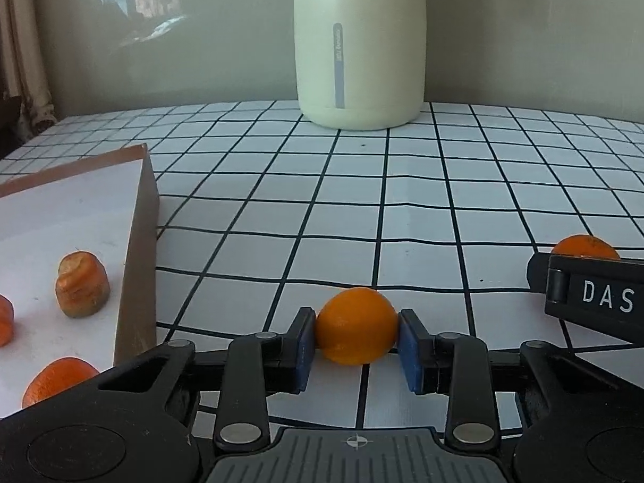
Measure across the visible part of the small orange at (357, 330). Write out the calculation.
Actual span ≈ 2.9 cm
Edge pixels: (357, 287), (357, 365)
Span in the image = 365 - 287 = 78 px
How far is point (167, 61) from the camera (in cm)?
48.2
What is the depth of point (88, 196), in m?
0.241
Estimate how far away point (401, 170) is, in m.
0.302
